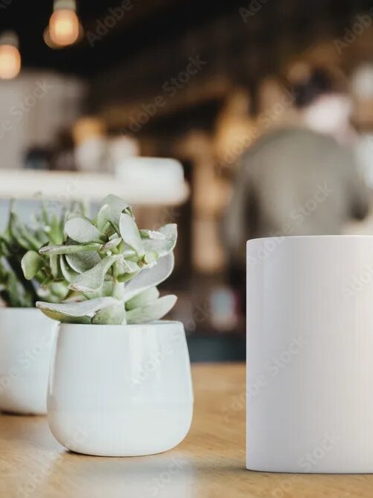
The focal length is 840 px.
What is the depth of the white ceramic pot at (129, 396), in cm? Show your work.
Endpoints: (47, 392), (194, 393)
Real span ~ 10.6 cm
Apparent span = sqrt((194 - 47)**2 + (393 - 392)**2) = 147 px
Depth = focal length * real span / apparent span = 840 * 10.6 / 147 = 60.6 cm
